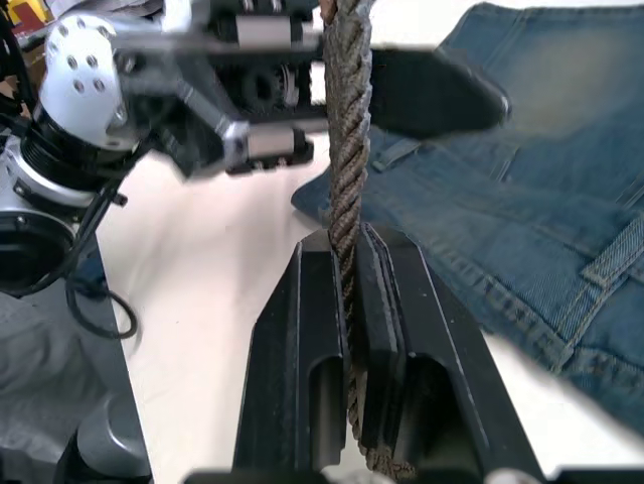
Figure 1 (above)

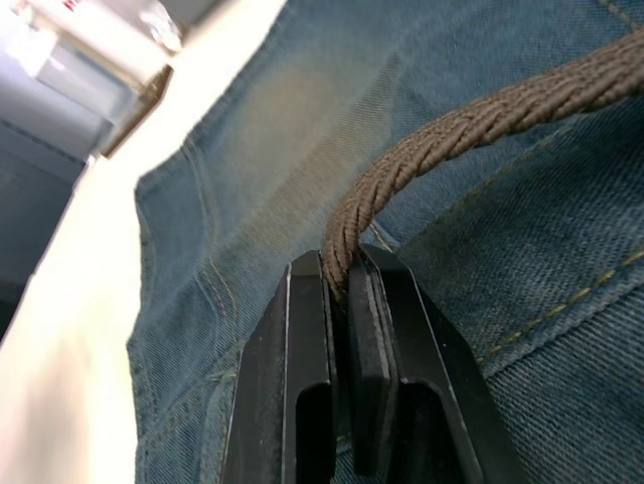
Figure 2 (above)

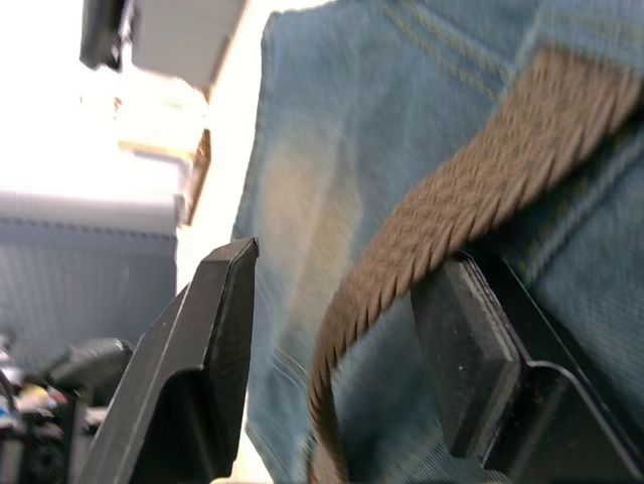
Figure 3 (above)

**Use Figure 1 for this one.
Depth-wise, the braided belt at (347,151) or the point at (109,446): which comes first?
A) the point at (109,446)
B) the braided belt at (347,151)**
B

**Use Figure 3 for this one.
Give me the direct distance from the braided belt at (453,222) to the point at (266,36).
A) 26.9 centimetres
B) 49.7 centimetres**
A

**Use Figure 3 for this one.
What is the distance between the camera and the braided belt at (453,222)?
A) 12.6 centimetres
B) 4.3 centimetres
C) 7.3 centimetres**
C

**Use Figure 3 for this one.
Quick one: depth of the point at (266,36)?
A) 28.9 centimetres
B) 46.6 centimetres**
A

